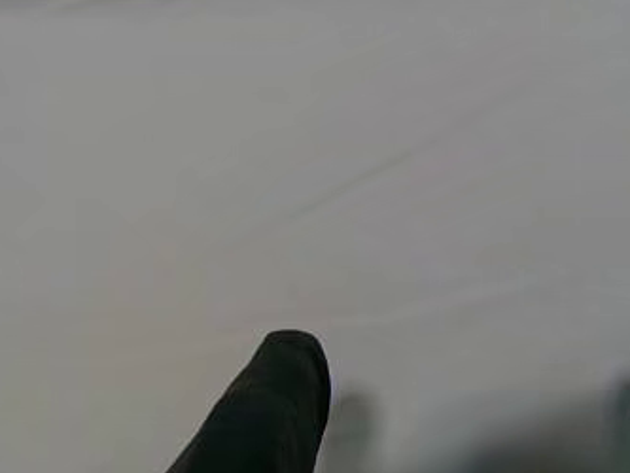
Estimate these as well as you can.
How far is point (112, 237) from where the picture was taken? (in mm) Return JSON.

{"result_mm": 199}

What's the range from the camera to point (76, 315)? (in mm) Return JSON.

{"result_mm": 192}

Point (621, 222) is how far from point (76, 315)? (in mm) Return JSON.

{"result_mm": 127}

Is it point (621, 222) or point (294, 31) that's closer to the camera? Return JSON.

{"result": "point (621, 222)"}

